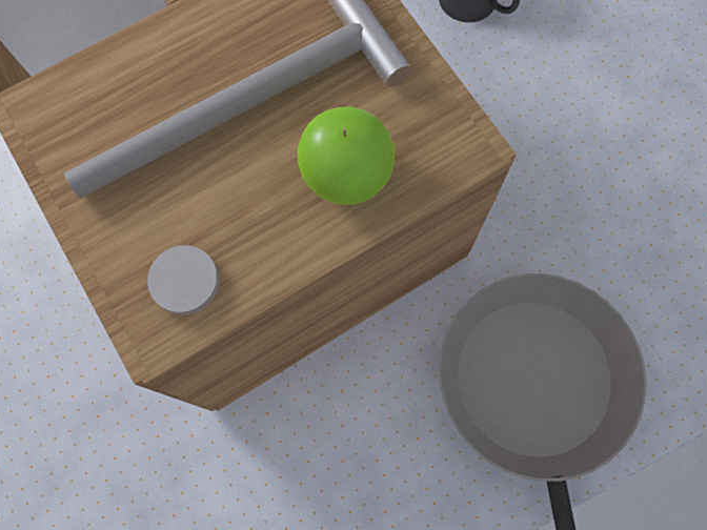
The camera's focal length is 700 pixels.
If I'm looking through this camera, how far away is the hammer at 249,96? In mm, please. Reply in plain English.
The depth is 609 mm.

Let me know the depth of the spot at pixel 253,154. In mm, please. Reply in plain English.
The spot at pixel 253,154 sits about 618 mm away.

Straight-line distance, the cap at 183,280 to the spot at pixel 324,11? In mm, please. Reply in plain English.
My estimate is 289 mm.

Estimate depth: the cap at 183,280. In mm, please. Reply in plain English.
The depth is 574 mm.

